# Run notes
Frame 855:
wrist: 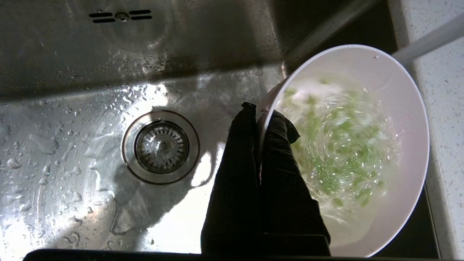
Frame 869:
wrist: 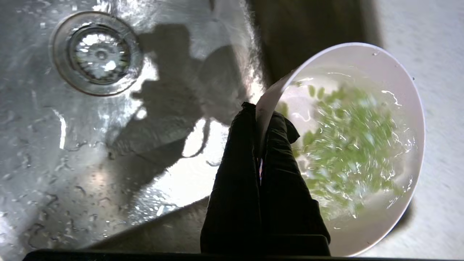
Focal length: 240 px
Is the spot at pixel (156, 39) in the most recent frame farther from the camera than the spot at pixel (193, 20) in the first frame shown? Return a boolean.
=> true
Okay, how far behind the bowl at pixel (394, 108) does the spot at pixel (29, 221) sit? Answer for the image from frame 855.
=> 15.6 cm
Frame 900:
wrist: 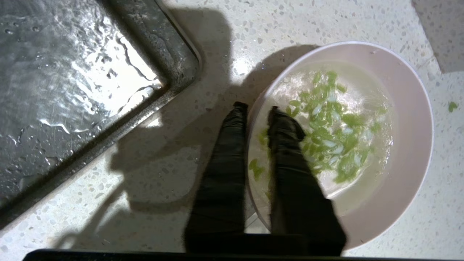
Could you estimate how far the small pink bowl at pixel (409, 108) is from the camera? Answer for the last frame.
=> 15.1 cm
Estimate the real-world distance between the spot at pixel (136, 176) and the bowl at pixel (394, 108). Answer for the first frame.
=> 34.1 cm
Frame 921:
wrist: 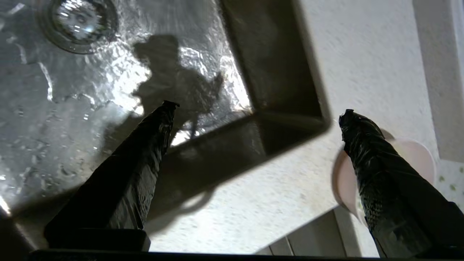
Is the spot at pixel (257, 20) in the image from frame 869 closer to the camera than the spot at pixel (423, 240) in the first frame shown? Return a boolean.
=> false
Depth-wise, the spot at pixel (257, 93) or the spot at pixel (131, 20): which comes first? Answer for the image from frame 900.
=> the spot at pixel (131, 20)
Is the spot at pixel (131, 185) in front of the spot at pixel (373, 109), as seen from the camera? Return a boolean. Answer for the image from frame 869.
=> false
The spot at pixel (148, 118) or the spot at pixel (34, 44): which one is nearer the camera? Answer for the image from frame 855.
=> the spot at pixel (34, 44)
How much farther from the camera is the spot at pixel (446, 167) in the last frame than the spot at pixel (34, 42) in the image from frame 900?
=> 24.3 cm
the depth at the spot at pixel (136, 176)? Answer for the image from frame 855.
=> 36.5 cm
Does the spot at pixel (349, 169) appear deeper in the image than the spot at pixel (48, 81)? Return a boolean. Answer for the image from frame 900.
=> true
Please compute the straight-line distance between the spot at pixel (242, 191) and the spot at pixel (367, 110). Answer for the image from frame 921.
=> 19.5 cm
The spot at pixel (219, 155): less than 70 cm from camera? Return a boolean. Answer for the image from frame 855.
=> true
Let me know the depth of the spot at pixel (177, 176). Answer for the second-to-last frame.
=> 14.7 cm
